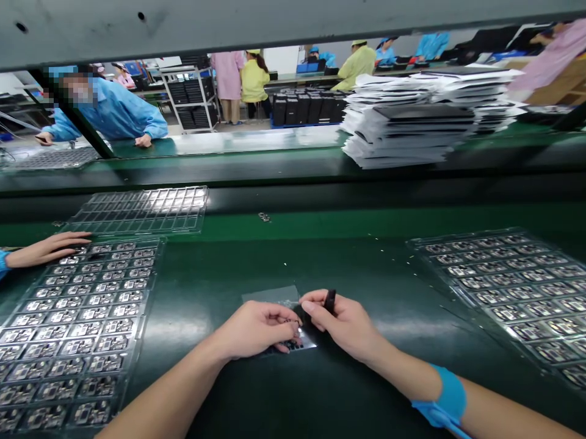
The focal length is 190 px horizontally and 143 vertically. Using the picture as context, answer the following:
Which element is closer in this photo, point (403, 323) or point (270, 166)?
point (403, 323)

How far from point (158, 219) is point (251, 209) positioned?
0.894 feet

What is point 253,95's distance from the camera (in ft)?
9.859

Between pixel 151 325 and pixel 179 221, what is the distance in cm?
31.9

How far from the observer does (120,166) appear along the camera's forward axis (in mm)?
782

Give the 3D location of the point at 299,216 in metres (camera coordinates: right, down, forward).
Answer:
(0.013, -0.010, 0.569)

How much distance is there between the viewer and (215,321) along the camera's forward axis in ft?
1.026

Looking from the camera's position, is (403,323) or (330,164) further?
(330,164)

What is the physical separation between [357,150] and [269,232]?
57.3 cm

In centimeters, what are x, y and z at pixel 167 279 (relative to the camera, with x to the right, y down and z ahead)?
(-25.5, 16.5, 35.1)

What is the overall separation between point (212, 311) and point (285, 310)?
5.51 inches

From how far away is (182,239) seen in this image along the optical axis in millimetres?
438

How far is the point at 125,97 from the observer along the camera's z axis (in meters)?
0.787

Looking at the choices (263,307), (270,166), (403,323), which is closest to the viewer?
(263,307)

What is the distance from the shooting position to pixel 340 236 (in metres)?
0.507

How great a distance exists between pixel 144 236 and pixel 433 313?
0.628 meters

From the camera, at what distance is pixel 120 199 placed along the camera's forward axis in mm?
540

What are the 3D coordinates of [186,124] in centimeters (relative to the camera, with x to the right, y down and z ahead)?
(-163.3, -197.6, 273.9)

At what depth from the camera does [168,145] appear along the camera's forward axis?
3.606 ft

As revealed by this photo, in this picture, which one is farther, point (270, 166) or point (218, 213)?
point (270, 166)

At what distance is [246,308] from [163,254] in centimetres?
27.1

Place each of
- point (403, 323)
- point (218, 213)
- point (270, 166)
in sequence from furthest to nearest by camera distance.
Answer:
point (270, 166), point (218, 213), point (403, 323)

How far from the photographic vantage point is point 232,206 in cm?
58.7
